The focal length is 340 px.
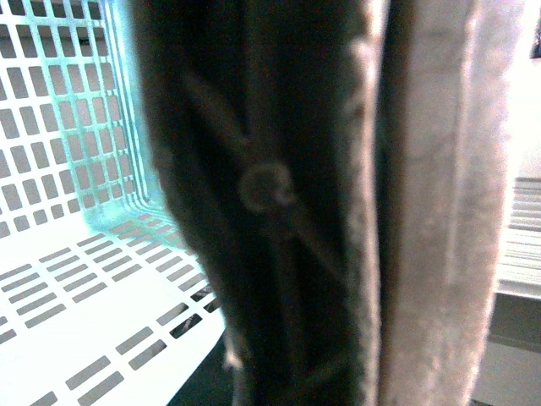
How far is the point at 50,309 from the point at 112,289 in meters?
0.040

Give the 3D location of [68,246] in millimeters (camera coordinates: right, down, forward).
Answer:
(-181, 35, 301)

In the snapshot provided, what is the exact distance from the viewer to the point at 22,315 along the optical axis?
224 millimetres

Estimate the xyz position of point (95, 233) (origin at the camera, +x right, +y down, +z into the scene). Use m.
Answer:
(-0.163, 0.024, 0.313)

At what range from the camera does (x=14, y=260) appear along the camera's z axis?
27.0 centimetres

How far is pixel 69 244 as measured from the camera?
0.301 meters

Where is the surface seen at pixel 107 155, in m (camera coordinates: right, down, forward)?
(-0.146, -0.047, 0.301)

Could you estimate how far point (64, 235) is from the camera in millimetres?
297

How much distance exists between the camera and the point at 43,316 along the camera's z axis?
8.78 inches

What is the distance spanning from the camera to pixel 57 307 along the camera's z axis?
23.0 cm

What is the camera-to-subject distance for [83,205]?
30.2 centimetres

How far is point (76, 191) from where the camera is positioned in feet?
0.954

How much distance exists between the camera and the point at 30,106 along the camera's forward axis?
0.265 m

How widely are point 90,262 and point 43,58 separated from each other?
165mm
